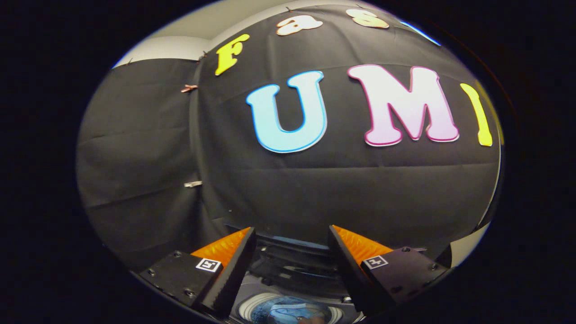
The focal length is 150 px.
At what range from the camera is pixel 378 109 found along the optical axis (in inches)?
14.43

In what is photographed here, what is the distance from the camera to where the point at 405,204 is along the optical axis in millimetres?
370

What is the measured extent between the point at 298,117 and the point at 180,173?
77.5cm

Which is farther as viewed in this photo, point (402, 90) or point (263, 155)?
point (263, 155)

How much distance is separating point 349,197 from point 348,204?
0.102 feet

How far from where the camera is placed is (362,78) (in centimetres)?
35.6

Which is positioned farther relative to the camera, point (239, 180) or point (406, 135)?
point (239, 180)

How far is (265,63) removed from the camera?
48.8cm

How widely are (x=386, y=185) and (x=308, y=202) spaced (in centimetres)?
29.0

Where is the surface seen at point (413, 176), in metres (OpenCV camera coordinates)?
(0.387, 0.031, 0.351)

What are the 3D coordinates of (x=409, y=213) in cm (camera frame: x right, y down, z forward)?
(40.6, 18.0, 36.2)

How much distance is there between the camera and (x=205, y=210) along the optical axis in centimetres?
81.7

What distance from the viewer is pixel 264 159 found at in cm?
59.0

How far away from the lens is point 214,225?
817 mm

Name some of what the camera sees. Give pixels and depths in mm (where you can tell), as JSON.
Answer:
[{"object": "pale wall", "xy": [467, 248]}, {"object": "washing machine", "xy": [288, 270]}, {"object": "black cloth wall", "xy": [315, 189], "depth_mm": 514}]

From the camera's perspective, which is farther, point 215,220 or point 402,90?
point 215,220

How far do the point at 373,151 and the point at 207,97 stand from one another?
92.7cm

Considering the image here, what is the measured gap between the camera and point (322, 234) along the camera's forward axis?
524mm
